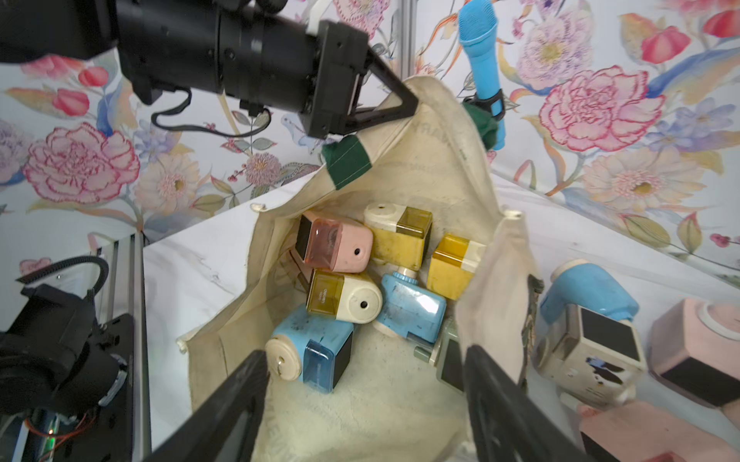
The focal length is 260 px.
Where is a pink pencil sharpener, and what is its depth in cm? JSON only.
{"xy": [335, 241], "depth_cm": 30.5}
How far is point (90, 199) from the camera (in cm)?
50.7
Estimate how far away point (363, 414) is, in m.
0.287
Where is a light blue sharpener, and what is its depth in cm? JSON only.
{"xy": [309, 345], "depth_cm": 28.3}
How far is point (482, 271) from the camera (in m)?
0.166
